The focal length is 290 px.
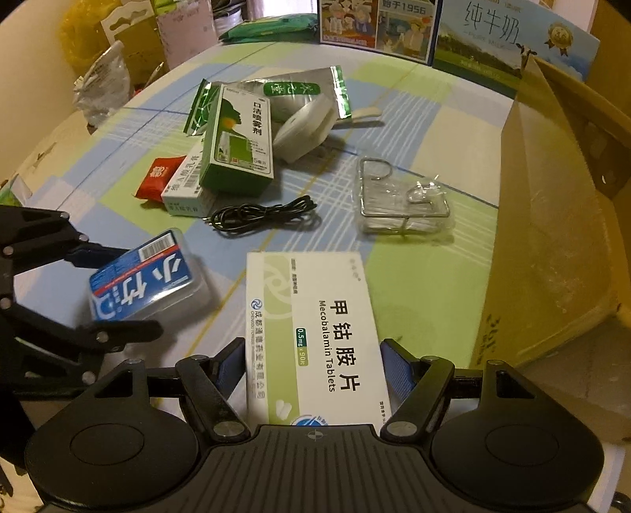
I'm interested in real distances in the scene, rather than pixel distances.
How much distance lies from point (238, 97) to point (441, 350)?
27.8 centimetres

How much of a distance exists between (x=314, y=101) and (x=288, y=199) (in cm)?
9.9

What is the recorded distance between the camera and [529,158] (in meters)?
0.168

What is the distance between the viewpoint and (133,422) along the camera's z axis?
52mm

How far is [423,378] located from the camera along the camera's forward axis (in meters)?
0.080

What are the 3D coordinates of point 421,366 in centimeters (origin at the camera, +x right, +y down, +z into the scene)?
(3.7, 3.3, 9.5)

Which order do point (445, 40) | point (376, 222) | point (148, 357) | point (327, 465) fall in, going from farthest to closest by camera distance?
1. point (445, 40)
2. point (376, 222)
3. point (148, 357)
4. point (327, 465)

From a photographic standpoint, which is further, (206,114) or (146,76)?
(146,76)

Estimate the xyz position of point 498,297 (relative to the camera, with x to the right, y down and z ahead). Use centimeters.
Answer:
(12.1, 1.6, 16.8)

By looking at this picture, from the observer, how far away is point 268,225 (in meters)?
0.234

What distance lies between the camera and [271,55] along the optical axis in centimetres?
42.6

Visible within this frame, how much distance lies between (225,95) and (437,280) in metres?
0.246

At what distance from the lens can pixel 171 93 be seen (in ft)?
1.243

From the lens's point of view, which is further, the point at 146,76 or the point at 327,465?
the point at 146,76

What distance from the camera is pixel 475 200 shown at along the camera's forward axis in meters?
0.246

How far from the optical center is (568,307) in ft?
0.265

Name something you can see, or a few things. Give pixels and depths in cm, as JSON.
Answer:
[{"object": "tablet box", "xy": [316, 336], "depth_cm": 13.0}]

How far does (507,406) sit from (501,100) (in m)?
0.515
